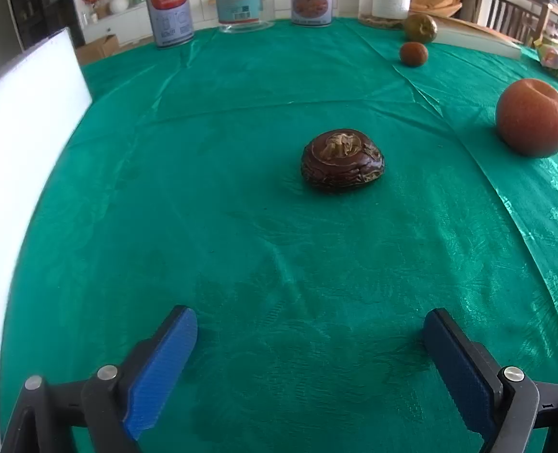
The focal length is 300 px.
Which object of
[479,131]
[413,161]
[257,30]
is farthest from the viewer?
[257,30]

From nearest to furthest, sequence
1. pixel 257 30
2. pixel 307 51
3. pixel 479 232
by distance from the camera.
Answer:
pixel 479 232 < pixel 307 51 < pixel 257 30

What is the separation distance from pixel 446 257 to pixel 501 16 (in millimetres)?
2381

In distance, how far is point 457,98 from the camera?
0.726 ft

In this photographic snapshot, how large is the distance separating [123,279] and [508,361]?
0.607 feet

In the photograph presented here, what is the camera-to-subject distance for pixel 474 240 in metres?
0.13

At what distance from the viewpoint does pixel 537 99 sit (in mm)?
136

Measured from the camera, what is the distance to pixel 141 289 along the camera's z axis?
0.424 feet

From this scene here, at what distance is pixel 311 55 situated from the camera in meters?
0.28

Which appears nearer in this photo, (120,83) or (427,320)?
(427,320)

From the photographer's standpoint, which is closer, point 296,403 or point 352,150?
point 296,403

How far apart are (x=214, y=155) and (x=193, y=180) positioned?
2.4 cm

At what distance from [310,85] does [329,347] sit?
214 mm

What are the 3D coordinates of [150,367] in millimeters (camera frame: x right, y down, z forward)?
(-39, 42, 77)

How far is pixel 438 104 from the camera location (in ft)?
0.70

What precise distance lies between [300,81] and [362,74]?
6.2 cm

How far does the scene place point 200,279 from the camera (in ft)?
0.43

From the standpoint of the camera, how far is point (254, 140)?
7.51 inches

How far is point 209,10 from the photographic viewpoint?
6.595 feet

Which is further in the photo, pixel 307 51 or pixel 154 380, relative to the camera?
pixel 307 51

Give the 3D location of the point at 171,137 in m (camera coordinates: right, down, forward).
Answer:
(-0.080, -0.065, 0.203)

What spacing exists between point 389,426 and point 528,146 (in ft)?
0.69

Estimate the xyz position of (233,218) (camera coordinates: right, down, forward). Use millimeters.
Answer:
(-23, -4, 151)
